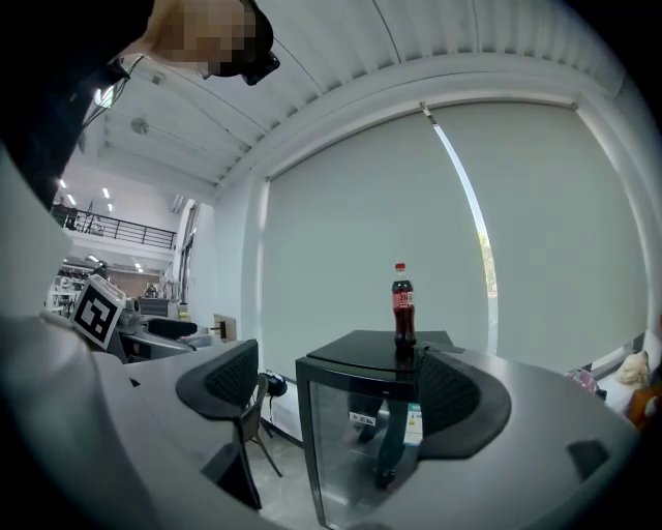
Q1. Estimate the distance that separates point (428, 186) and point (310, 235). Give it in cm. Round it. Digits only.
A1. 87

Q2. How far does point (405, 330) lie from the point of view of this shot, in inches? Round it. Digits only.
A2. 15

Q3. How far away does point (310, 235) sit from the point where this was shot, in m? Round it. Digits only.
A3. 1.19

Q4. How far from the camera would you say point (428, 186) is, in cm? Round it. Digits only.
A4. 78

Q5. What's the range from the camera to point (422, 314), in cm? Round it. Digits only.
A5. 74

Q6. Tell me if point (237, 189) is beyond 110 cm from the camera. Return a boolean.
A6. true

